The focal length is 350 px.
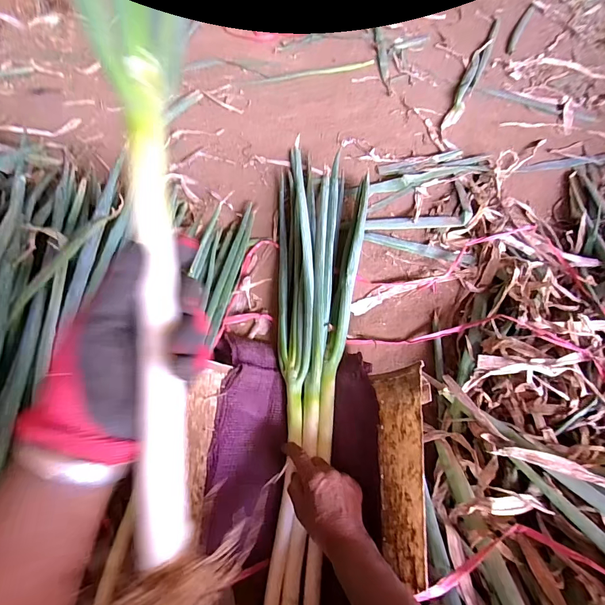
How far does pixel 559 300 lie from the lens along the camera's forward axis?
2.151ft

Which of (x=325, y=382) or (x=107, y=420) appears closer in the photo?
(x=107, y=420)

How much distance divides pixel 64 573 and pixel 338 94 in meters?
1.114

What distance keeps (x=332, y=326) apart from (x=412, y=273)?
0.236 metres

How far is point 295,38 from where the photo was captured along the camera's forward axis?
1115 mm

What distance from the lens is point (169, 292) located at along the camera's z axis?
23.7cm

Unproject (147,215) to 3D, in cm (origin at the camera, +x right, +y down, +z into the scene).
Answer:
(-10.7, -6.0, 24.2)

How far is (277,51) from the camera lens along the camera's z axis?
1077 mm

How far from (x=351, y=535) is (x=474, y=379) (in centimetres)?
27.4

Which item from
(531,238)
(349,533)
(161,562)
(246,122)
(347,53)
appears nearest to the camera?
(161,562)

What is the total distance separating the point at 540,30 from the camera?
1.266 m

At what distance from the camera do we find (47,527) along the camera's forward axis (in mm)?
186

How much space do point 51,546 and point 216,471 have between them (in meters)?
0.304

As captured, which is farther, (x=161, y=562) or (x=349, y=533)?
(x=349, y=533)

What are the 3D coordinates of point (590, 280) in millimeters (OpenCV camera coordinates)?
(553, -41, 673)

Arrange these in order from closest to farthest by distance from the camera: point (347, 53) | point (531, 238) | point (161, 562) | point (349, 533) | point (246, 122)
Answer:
1. point (161, 562)
2. point (349, 533)
3. point (531, 238)
4. point (246, 122)
5. point (347, 53)

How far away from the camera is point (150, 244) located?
239mm

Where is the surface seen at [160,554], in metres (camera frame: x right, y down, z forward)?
(-0.080, 0.141, 0.197)

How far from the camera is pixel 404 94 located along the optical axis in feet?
3.302

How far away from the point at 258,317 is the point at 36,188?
486 millimetres

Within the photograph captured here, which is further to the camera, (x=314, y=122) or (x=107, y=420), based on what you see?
(x=314, y=122)

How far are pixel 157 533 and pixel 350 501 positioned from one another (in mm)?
297

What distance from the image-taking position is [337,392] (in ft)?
1.844
